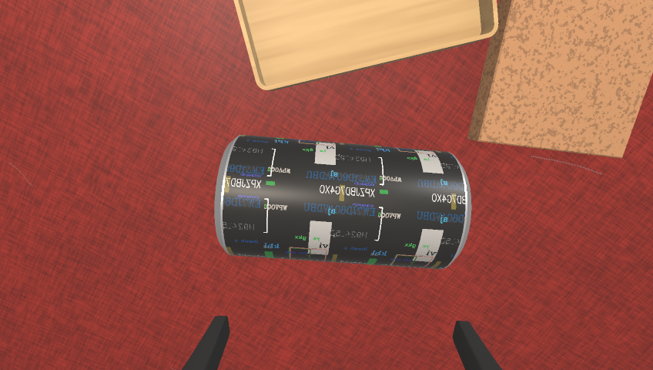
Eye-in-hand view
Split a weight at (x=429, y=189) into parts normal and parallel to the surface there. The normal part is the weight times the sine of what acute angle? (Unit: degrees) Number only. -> 55
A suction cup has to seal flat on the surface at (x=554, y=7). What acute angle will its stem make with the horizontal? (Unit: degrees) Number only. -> 90
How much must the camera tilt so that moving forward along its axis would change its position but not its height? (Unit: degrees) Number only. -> 75
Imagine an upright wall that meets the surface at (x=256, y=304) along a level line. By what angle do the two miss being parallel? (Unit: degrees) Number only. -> 90
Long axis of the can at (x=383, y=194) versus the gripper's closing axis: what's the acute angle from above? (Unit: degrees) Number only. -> 4
